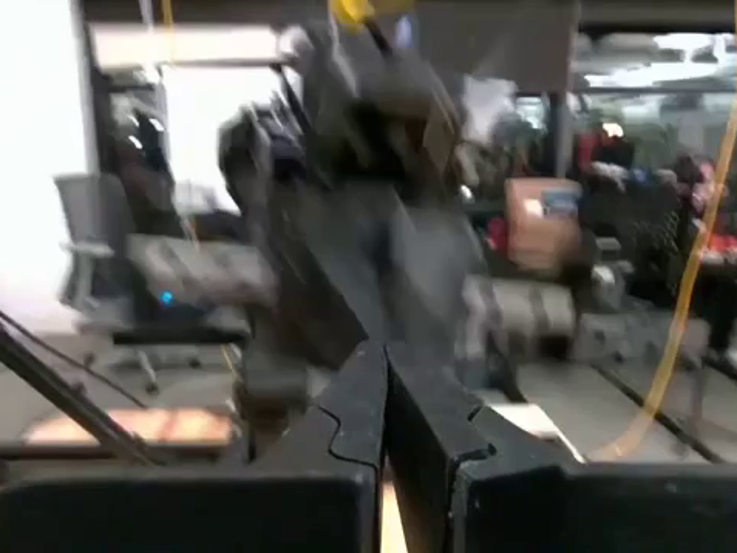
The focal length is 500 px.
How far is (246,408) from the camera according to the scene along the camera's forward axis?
0.573 meters

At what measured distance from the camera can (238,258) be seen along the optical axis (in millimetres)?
202

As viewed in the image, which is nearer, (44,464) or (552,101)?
(44,464)

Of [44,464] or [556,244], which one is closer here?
[44,464]

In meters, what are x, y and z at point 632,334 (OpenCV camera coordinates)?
(1.724, 0.379, 3.350)

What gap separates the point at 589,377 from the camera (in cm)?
298.3

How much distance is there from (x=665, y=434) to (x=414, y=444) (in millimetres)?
2760

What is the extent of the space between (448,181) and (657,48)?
4.086 metres

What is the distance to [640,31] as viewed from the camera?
344.4 centimetres

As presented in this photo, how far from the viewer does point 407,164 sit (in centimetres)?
21.4

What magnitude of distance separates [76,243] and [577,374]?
2871 mm

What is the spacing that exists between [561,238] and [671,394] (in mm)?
1232

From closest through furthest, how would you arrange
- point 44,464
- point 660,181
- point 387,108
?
point 387,108
point 44,464
point 660,181

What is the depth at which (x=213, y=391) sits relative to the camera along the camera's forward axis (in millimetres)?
2647

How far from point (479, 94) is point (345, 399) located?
3.184 meters

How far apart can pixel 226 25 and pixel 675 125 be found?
3126 millimetres

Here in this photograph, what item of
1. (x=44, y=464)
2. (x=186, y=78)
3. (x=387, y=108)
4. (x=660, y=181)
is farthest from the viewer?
(x=186, y=78)

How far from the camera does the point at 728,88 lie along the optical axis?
3.571 metres

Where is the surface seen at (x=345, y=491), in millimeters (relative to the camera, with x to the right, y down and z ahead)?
(-2, 15, 34)

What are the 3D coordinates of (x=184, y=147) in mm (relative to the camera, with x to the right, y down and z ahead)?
(-1115, -781, 2947)

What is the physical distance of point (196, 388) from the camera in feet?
8.801

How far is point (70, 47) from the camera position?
3122 mm
